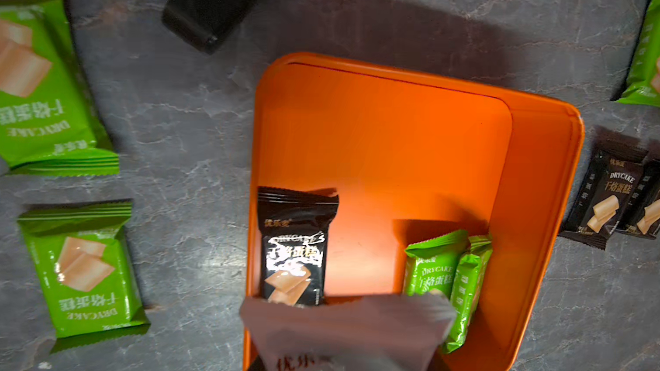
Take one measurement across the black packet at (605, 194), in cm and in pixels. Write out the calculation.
Real size ≈ 4.4 cm
Edge pixels: (581, 184), (627, 203)
Size in pixels = sqrt((627 - 581)^2 + (203 - 184)^2) = 50 px
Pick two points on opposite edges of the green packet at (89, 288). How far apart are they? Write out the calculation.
Real size ≈ 7.8 cm
Edge pixels: (73, 207), (100, 340)
Size in pixels = sqrt((100 - 73)^2 + (340 - 207)^2) = 136 px
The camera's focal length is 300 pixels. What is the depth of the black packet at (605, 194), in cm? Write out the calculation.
Distance = focal length * real size / size in pixels = 300 * 4.4 / 50 = 26.4 cm
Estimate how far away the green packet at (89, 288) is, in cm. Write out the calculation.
Distance = focal length * real size / size in pixels = 300 * 7.8 / 136 = 17.2 cm
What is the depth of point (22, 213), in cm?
16.8
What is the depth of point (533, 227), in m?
0.200
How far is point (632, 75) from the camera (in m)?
0.232
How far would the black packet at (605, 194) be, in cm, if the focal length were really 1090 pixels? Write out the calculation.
Distance = focal length * real size / size in pixels = 1090 * 4.4 / 50 = 95.9 cm
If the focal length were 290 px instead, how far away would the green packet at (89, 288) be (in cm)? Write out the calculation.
Distance = focal length * real size / size in pixels = 290 * 7.8 / 136 = 16.6 cm
